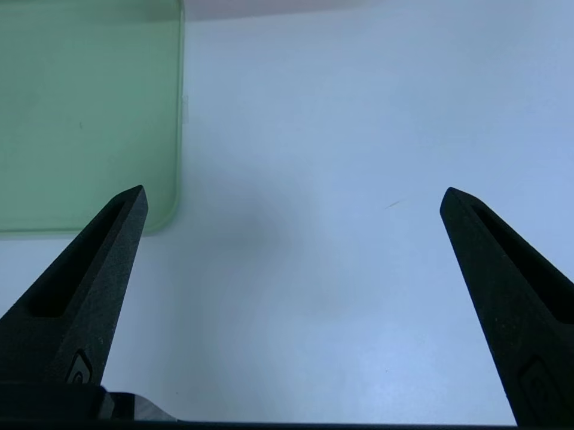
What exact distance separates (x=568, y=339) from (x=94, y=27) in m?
0.476

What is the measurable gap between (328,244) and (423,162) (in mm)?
117

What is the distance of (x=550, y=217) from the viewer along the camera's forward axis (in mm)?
358

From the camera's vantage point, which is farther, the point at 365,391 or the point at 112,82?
the point at 112,82

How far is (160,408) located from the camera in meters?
0.332

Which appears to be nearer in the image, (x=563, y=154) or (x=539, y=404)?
(x=539, y=404)

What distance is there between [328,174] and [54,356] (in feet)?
1.063

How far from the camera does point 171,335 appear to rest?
0.344 metres

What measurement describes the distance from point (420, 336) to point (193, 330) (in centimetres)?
19.8

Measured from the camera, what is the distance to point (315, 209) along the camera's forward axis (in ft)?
1.193

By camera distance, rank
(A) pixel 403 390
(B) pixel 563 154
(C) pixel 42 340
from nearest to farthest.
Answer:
(C) pixel 42 340 < (A) pixel 403 390 < (B) pixel 563 154

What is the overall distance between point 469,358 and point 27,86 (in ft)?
1.650

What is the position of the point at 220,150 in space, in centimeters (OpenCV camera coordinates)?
(-6.5, -6.3, 37.7)

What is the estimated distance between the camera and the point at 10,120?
385 mm

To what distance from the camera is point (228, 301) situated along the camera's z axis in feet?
1.143

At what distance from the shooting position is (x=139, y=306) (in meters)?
0.349

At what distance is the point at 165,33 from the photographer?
1.313 ft

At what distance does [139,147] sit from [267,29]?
0.180m

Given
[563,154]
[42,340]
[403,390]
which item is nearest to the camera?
[42,340]

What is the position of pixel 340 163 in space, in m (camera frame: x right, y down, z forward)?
(0.050, -0.048, 0.371)

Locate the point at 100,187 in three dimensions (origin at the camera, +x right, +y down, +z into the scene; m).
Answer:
(-0.184, -0.027, 0.370)

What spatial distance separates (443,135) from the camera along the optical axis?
37.5 centimetres

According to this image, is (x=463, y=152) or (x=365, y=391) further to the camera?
(x=463, y=152)
